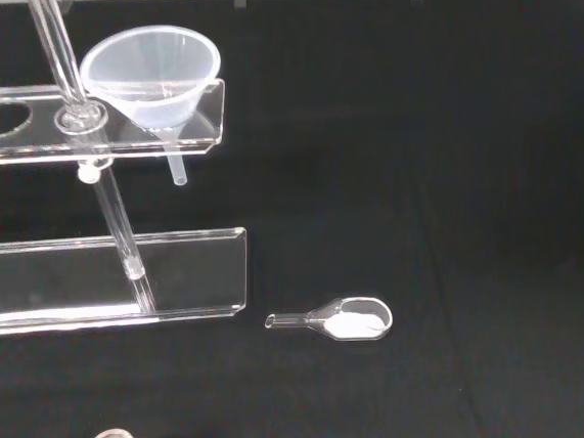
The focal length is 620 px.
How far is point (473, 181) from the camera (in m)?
0.664
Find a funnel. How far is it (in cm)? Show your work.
Location: (154, 74)
Edge pixels: (132, 121), (213, 44)
Apparent span = √((213 - 132)² + (121 - 44)²) = 112 px
Real span ≈ 7.7 cm
Distance = focal length × real span / apparent span = 620 × 7.7 / 112 = 42.6 cm
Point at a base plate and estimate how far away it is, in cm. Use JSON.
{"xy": [199, 272], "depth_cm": 57.3}
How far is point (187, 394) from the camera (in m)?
0.489
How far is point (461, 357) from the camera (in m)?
0.512
